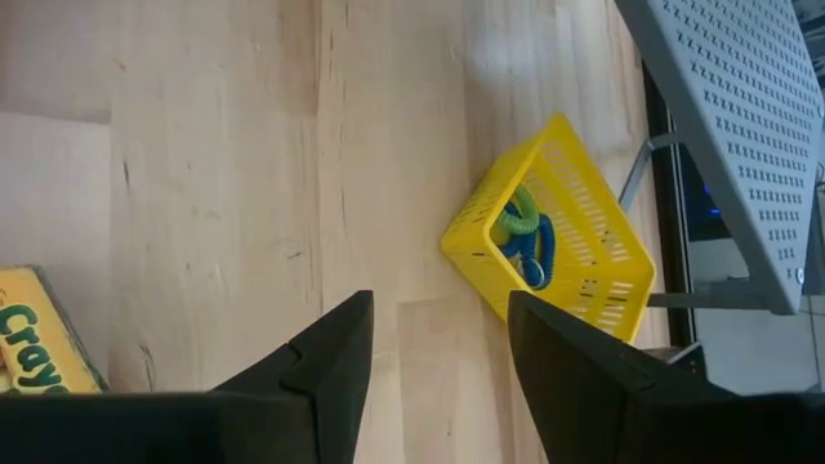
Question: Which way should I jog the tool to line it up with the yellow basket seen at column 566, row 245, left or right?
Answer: Right

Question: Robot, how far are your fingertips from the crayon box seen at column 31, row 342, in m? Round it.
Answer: 0.14 metres

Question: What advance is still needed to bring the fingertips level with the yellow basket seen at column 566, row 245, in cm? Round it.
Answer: 21 centimetres

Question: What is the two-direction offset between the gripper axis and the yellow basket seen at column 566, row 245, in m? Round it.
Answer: Right by 0.11 metres, down by 0.07 metres

